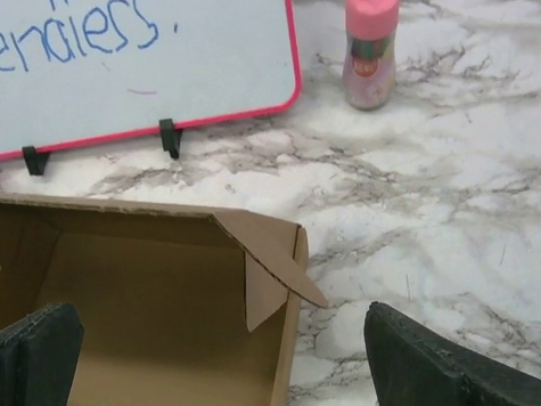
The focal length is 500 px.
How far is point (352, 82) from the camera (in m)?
0.463
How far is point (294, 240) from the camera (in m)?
0.389
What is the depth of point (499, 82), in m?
0.474
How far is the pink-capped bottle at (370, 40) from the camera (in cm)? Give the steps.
Actual span ≈ 3.8 cm
Opposite edges: (348, 40), (393, 42)
Span in pixels = √((393 - 348)² + (42 - 40)²) = 45 px
Distance from the camera = focal length · actual span / span in pixels = 500 · 3.8 / 45 = 42.2 cm
